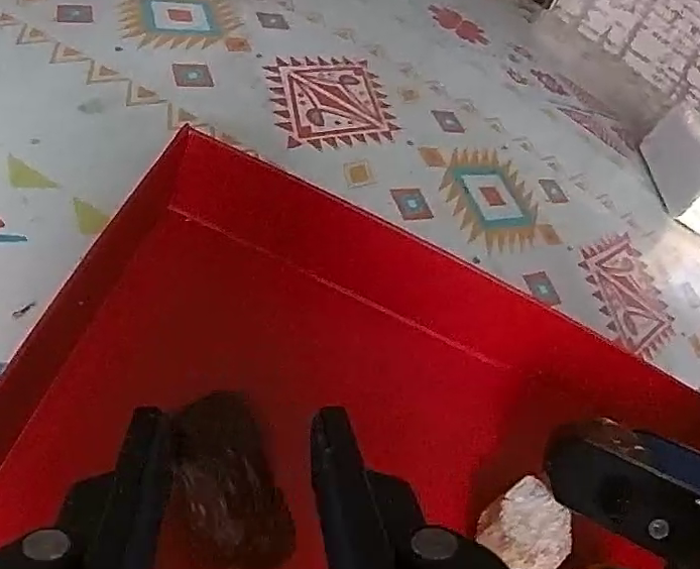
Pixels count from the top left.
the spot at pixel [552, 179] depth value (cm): 35.0
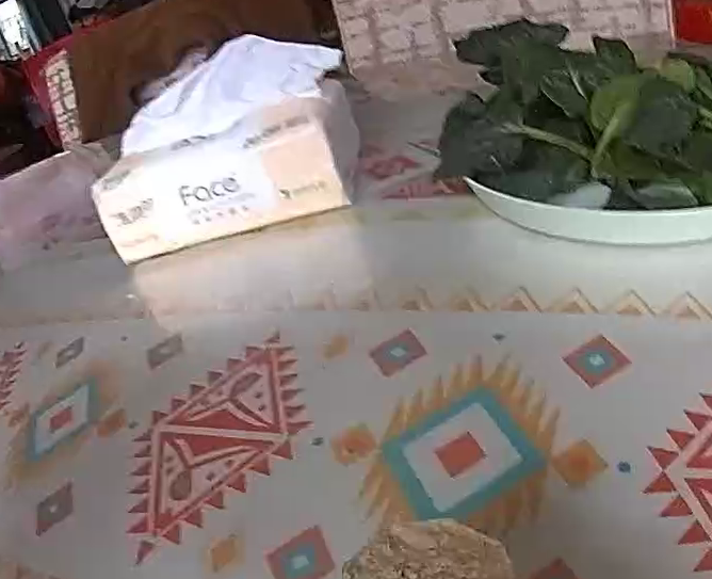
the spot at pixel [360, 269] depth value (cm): 29.6
